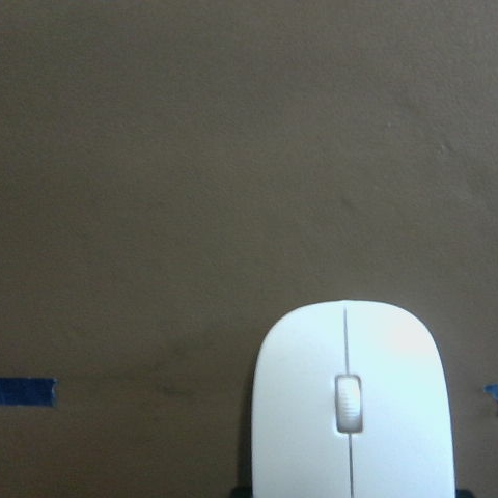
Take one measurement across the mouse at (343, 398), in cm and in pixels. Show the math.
Real size ≈ 5.6 cm
Opposite edges: (252, 398), (447, 398)
Size in the image = 447 - 252 = 195 px
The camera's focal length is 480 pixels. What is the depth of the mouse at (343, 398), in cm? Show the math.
Distance from the camera = focal length · real size / size in the image = 480 · 5.6 / 195 = 13.8 cm
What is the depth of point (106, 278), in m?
0.16
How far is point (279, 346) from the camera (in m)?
0.14
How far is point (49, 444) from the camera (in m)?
0.17
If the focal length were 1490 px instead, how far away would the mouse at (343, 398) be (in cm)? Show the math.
Distance from the camera = focal length · real size / size in the image = 1490 · 5.6 / 195 = 42.8 cm
